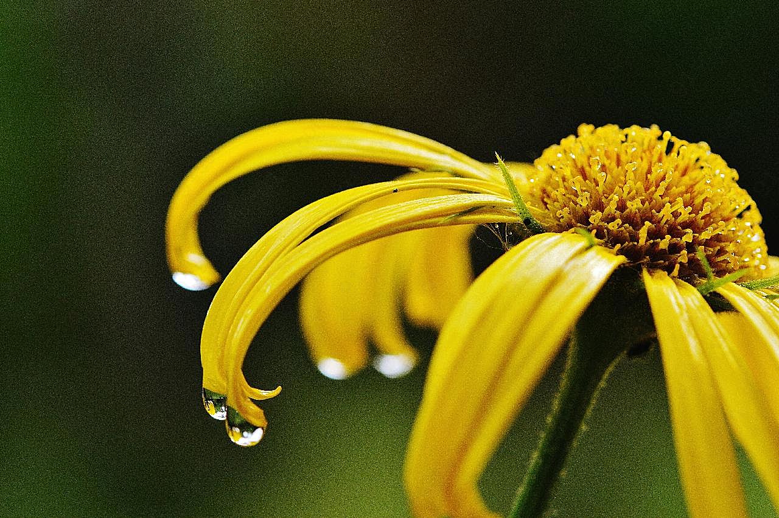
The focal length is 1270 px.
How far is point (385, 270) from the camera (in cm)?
11.5
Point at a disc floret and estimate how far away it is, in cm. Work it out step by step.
Pixel: (651, 199)
Edge pixels: (537, 159), (764, 241)
Apparent span = sqrt((764 - 537)^2 + (241 - 159)^2) = 241 px
True span: about 1.8 cm
Distance from the camera = focal length * true span / apparent span = 1270 * 1.8 / 241 = 9.5 cm
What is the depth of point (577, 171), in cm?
9.8
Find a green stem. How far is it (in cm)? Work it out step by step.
Pixel: (562, 426)
Edge pixels: (525, 517), (594, 350)
Apparent span = sqrt((594 - 525)^2 + (517 - 350)^2) = 181 px
True span: about 1.2 cm
Distance from the camera = focal length * true span / apparent span = 1270 * 1.2 / 181 = 8.4 cm
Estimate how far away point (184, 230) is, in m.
0.100
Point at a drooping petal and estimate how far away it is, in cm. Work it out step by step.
Pixel: (283, 152)
Edge pixels: (168, 212), (489, 166)
Apparent span = sqrt((489 - 168)^2 + (212 - 166)^2) = 324 px
True span: about 2.6 cm
Distance from the camera = focal length * true span / apparent span = 1270 * 2.6 / 324 = 10.2 cm
